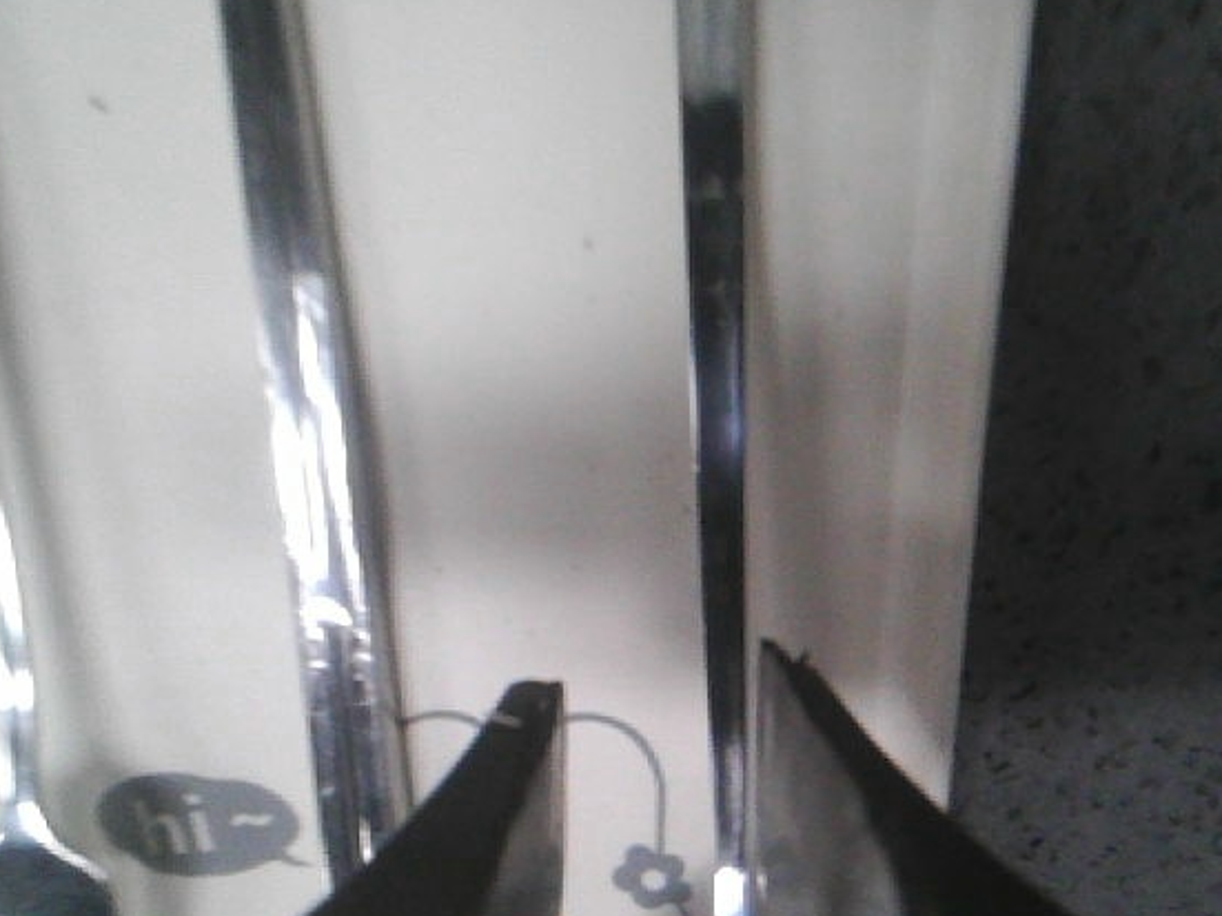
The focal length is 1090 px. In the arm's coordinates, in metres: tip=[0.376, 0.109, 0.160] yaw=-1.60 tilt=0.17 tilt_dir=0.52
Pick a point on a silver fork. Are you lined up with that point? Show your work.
Silver fork: pixel (41, 908)
Spot straight below the gripper: (697, 619)
Error right in the image ≈ -0.095 m
Error up in the image ≈ -0.039 m
Image right, in the arm's axes = (cos(yaw), sin(yaw)) = (cos(-1.60), sin(-1.60)) = (-0.029, -1.000)
Image up, in the arm's axes = (-sin(yaw), cos(yaw)) = (1.000, -0.029)
Move = error right × image right + error up × image up = -0.095 × (-0.029, -1.000) + (-0.039) × (1.000, -0.029) = (-0.036, 0.096) m
Target = tip + move = (0.376, 0.109) + (-0.036, 0.096) = (0.340, 0.205) m
Length of the move = √((-0.036)² + 0.096²) = 0.103 m
Lined up (within 0.02 m)? 0.103 ≥ 0.02, so no
